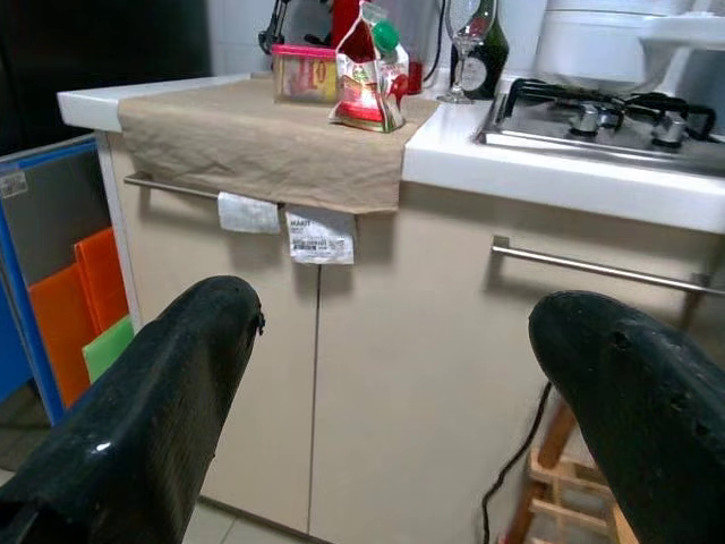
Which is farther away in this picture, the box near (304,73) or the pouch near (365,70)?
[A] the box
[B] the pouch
[A] the box
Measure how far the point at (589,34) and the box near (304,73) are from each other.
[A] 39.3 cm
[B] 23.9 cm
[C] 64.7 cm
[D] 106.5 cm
[A] 39.3 cm
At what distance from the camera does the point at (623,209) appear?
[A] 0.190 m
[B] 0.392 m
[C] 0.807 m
[B] 0.392 m
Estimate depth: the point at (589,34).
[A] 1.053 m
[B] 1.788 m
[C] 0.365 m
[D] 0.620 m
[D] 0.620 m
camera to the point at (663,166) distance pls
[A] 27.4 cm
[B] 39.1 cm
[B] 39.1 cm
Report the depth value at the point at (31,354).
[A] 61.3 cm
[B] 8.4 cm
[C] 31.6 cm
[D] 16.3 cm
[A] 61.3 cm
